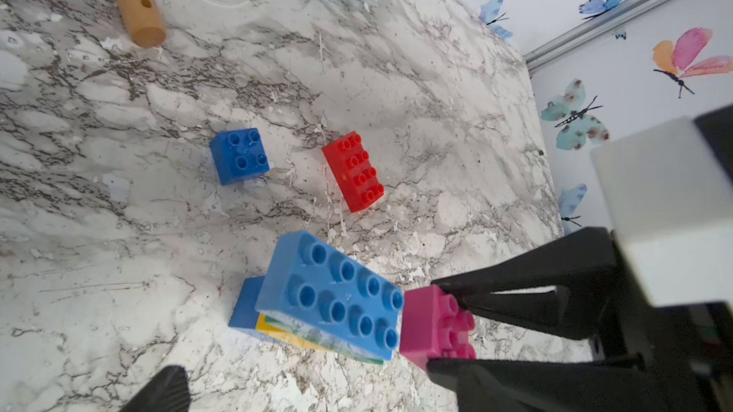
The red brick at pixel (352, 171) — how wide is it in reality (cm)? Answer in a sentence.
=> Side to side, the width of the red brick at pixel (352, 171) is about 3.7 centimeters.
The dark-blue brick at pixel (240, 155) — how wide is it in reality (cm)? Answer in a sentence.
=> Side to side, the width of the dark-blue brick at pixel (240, 155) is about 3.7 centimeters.
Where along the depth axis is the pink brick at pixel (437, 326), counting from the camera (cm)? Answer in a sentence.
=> The pink brick at pixel (437, 326) appears at a camera distance of 13.9 centimeters.
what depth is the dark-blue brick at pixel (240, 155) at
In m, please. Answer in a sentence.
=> Measured from the camera, the dark-blue brick at pixel (240, 155) is 0.237 meters away.
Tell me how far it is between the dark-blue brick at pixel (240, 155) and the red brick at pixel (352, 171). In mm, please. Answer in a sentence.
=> The distance separating the dark-blue brick at pixel (240, 155) and the red brick at pixel (352, 171) is roughly 111 millimeters.
